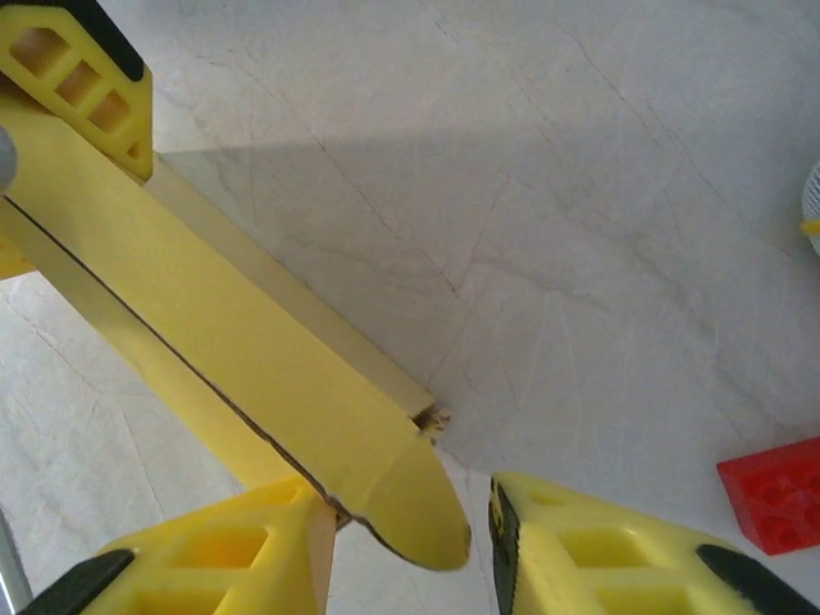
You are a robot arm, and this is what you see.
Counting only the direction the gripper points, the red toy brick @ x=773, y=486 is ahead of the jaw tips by 7 cm.
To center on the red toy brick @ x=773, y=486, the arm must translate right.
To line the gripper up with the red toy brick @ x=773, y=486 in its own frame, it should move 14 cm to the right and 7 cm down.
